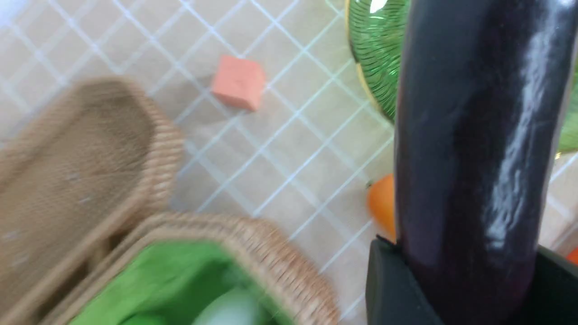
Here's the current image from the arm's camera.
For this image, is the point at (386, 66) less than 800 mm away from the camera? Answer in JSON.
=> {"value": true}
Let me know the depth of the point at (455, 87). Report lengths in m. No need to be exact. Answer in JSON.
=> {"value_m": 0.10}
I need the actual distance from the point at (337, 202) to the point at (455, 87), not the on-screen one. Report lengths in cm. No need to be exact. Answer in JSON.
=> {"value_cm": 28}
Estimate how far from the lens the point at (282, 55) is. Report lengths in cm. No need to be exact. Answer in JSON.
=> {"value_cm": 39}
